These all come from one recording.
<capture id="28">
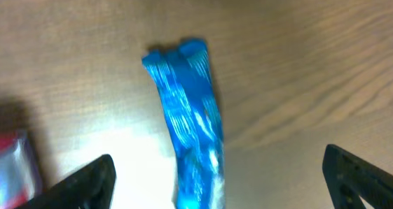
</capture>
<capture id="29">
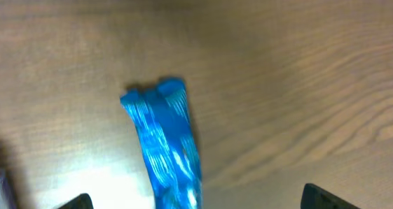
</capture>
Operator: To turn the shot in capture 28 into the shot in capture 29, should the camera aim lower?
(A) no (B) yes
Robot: A
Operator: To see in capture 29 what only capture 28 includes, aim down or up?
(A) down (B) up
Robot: A
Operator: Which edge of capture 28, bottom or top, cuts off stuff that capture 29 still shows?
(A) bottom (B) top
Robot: B
